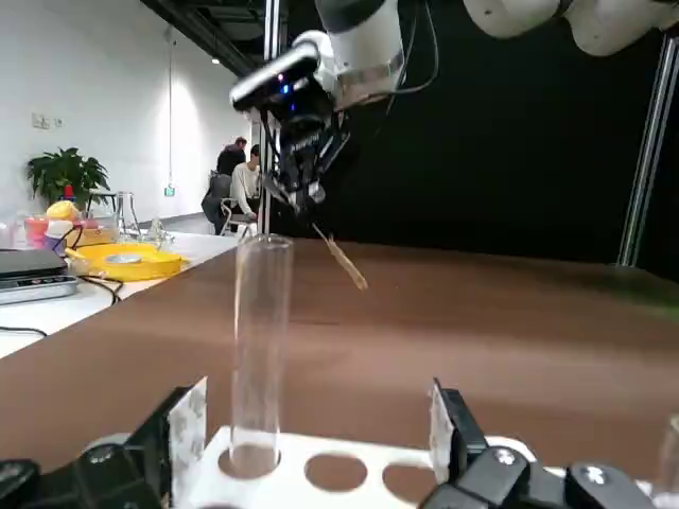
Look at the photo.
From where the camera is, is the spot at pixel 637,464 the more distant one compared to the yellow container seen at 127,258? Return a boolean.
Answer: False
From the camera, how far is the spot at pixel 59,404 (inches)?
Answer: 13.5 inches.
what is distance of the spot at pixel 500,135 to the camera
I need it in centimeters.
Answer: Roughly 126.2 centimeters.
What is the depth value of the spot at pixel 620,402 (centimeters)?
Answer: 41.3 centimeters from the camera.
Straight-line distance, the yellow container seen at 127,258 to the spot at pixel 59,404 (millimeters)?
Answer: I get 490 millimeters.
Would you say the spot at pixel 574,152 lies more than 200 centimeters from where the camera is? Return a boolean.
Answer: False
